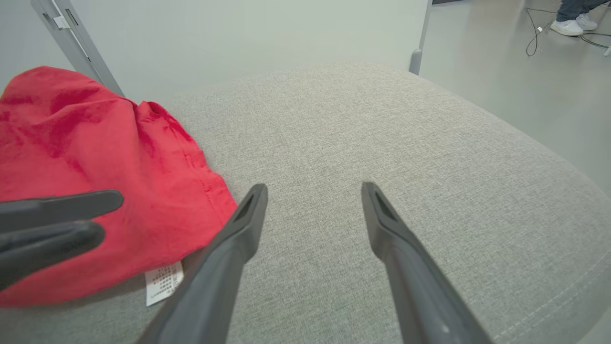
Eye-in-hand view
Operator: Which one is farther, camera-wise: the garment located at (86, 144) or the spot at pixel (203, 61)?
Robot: the spot at pixel (203, 61)
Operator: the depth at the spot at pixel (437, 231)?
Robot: 17.7 centimeters
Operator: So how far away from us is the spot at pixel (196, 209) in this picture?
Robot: 16.9 centimeters
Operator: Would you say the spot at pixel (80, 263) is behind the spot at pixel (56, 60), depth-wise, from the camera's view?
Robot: no
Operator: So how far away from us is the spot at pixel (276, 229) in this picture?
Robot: 18.2 centimeters
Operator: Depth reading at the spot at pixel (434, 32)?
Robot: 212.2 centimeters
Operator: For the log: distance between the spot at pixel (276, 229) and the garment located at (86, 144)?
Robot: 20.8 centimeters
